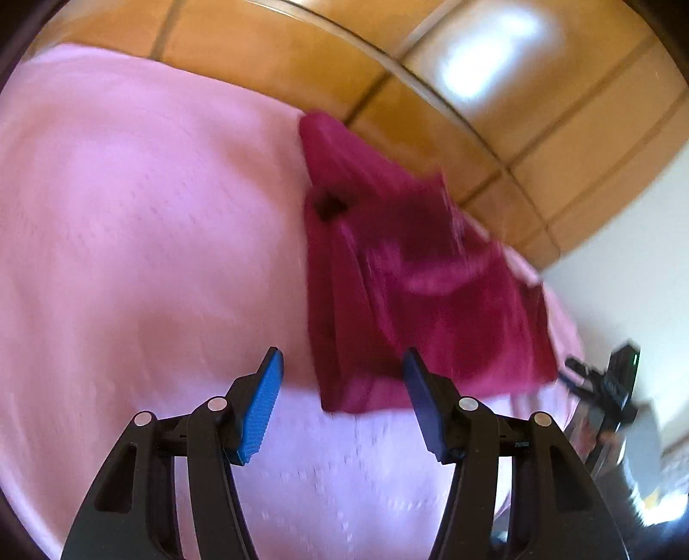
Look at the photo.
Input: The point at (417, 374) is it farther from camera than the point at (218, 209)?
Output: no
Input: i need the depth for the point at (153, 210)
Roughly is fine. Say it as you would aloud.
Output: one hundred twenty-five millimetres
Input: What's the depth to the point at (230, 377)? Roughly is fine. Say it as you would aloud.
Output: one hundred ten millimetres
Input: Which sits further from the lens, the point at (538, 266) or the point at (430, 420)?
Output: the point at (538, 266)
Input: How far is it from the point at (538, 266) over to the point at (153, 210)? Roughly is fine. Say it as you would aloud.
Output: one thousand three hundred forty-five millimetres
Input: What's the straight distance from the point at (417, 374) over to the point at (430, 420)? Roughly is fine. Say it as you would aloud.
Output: twenty-three millimetres
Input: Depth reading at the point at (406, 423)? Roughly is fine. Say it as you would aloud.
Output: one hundred fifty-four millimetres
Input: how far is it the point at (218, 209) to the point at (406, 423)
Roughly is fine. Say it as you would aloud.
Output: one hundred eighty-seven millimetres
